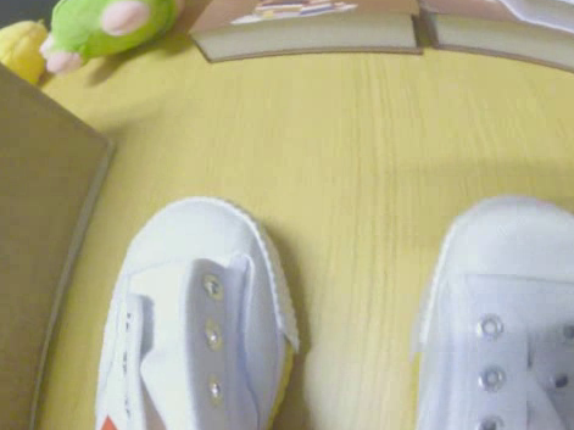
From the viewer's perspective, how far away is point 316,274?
0.639ft

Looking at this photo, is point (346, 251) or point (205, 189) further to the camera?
point (205, 189)

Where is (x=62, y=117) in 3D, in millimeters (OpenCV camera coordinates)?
(-146, -87, 239)

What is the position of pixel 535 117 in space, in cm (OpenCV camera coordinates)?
(15.3, -8.1, 20.7)

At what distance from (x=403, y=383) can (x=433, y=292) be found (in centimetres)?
5.4

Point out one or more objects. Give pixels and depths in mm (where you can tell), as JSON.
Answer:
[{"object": "closed brown book", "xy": [316, 0]}, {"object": "open book", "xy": [541, 0]}, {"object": "yellow wooden table", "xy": [371, 146], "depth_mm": 225}]

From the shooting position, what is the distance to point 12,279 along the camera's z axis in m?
0.19

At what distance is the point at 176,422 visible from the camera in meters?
0.10

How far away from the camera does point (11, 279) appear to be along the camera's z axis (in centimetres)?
19.2

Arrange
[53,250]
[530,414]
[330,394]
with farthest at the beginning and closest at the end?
[53,250]
[330,394]
[530,414]

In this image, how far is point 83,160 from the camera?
0.26 meters

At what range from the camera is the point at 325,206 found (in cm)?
21.3

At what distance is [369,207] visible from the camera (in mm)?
206

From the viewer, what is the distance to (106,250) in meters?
0.24

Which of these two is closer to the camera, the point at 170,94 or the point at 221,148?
the point at 221,148

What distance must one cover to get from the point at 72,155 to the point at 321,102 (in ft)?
0.56

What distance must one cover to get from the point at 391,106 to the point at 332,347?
167mm

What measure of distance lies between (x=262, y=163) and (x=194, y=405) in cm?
17.4
